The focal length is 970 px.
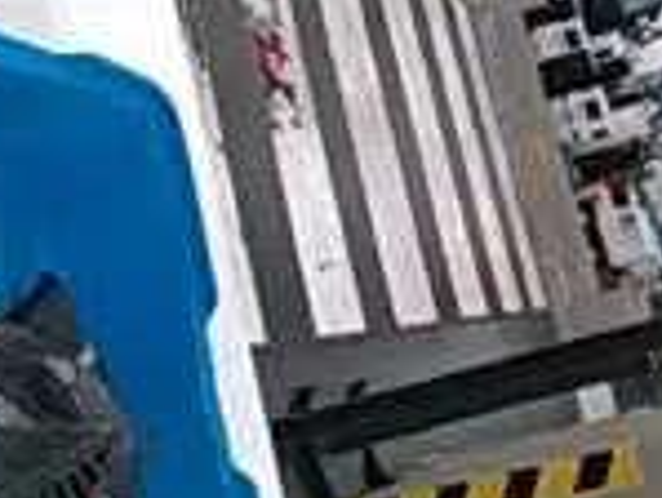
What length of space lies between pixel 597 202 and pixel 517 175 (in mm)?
1124

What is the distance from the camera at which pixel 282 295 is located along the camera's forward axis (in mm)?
2662

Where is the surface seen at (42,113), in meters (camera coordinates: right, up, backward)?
(-0.135, 0.065, -0.474)

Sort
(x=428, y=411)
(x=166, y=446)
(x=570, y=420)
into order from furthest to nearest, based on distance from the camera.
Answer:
(x=570, y=420), (x=428, y=411), (x=166, y=446)

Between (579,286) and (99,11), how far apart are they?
6917 millimetres

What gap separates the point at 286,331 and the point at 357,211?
0.90m

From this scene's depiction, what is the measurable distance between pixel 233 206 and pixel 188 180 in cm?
200.4

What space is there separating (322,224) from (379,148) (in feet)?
2.95

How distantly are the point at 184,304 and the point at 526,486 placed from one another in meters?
2.07

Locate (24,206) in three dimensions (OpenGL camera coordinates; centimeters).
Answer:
(-14.9, 2.2, -50.1)

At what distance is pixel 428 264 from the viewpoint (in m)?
4.06

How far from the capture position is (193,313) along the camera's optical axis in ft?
1.63

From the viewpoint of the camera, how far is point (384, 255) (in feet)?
11.63

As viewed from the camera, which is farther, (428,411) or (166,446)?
(428,411)

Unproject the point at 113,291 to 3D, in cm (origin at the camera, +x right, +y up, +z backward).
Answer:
(-10.6, -2.0, -50.2)

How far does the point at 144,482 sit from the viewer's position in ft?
1.60

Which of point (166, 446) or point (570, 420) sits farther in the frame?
point (570, 420)

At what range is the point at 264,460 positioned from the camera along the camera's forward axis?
67.4cm

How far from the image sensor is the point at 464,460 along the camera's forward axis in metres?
2.75

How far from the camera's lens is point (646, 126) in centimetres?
756.4

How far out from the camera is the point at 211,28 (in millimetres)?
2669

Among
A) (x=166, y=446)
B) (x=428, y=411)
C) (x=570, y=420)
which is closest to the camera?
(x=166, y=446)
